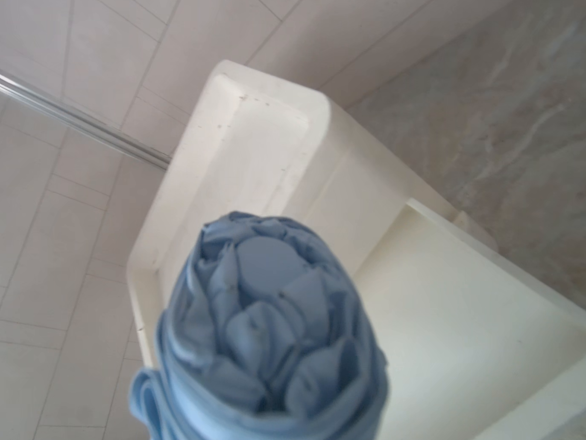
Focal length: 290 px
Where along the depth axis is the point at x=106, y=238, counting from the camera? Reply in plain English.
Looking through the camera, the point at x=106, y=238 is about 61.3 cm away.
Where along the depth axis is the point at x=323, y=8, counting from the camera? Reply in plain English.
Looking through the camera, the point at x=323, y=8 is about 42.6 cm away.
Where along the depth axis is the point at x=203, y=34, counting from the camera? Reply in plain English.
Looking through the camera, the point at x=203, y=34 is about 45.5 cm away.
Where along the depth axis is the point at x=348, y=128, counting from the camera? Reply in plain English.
Looking through the camera, the point at x=348, y=128 is about 20.2 cm away.
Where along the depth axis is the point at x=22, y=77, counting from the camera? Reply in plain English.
Looking through the camera, the point at x=22, y=77 is about 52.5 cm away.
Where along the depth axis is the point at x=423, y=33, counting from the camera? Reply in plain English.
Looking through the camera, the point at x=423, y=33 is about 45.7 cm away.
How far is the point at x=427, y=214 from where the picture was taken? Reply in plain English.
Along the camera's viewing axis, the point at x=427, y=214 is 23.8 cm out.
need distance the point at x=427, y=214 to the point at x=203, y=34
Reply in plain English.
The distance from the point at x=427, y=214 to the point at x=203, y=34 is 42.4 cm.
